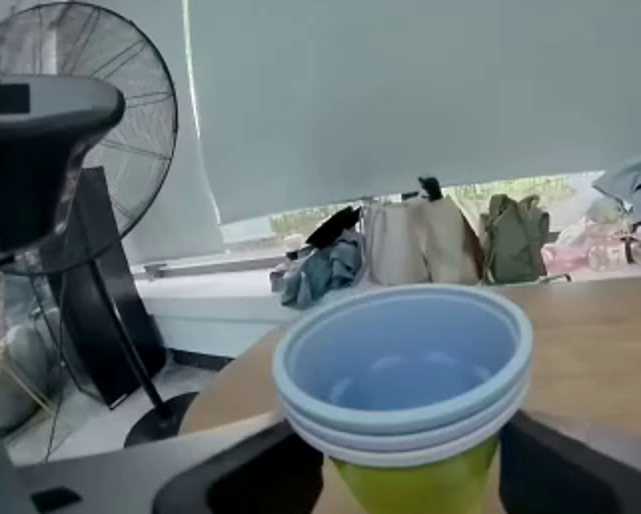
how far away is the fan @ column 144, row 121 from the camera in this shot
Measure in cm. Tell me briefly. 87.8cm or so.
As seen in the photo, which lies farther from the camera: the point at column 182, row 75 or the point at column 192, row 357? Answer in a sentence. I'd go with the point at column 192, row 357.
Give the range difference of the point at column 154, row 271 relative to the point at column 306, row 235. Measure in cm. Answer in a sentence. It's 62.6cm farther away.
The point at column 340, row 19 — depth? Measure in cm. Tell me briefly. 85.6cm or so.
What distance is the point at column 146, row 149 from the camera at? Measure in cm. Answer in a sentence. Its depth is about 88.7cm.
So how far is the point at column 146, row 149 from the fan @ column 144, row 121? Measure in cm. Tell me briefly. roughly 8.9cm
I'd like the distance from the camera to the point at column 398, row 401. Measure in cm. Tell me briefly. Roughly 9.4cm.
